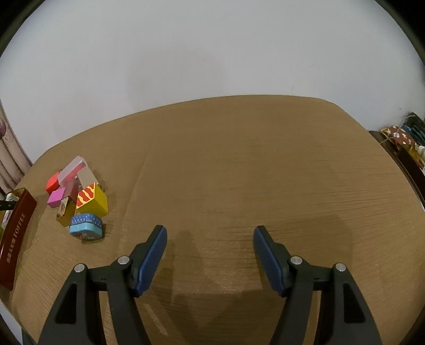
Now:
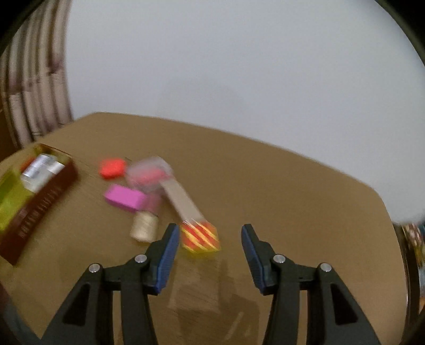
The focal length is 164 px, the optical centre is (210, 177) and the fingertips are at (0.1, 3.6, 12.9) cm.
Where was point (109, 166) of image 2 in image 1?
[50, 181]
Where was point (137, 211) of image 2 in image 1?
[61, 201]
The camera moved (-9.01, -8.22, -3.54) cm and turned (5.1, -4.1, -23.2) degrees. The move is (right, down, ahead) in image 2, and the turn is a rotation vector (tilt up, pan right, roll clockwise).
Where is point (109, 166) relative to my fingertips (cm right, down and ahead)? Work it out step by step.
Same point in image 1: (50, 181)
Lens distortion: too large to triangulate
Depth by eye ≈ 27.8 cm
Right of the camera ≈ -19.9 cm
Down from the camera ≈ -2.3 cm
Offset = (right, down, depth) − fingertips = (-19.9, -2.3, 27.8) − (0.1, 3.6, 12.9) = (-20.0, -5.9, 14.9) cm
Between the fingers? no
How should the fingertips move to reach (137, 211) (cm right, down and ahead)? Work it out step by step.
Same point in image 1: (61, 201)
Lens distortion: too large to triangulate
Depth by eye ≈ 21.6 cm
Right of the camera ≈ -10.6 cm
Down from the camera ≈ 4.9 cm
Offset = (right, down, depth) − fingertips = (-10.6, 4.9, 21.6) − (0.1, 3.6, 12.9) = (-10.7, 1.3, 8.7) cm
Between the fingers? no
